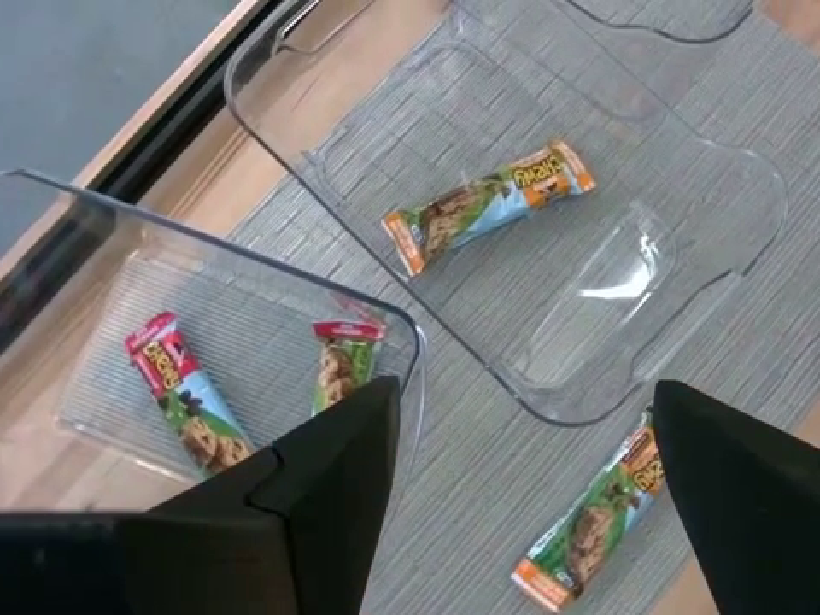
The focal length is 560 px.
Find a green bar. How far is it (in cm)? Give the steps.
Position in the image: (491, 202)
Opposite edges: (397, 246), (578, 158)
Span in pixels = √((578 − 397)² + (246 − 158)²) = 201 px
Physical span ≈ 13.2 cm
Depth = focal length × physical span ÷ span in pixels = 560 × 13.2 ÷ 201 = 36.8 cm
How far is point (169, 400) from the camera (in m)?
0.334
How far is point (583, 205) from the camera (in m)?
0.373
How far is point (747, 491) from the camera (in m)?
0.078
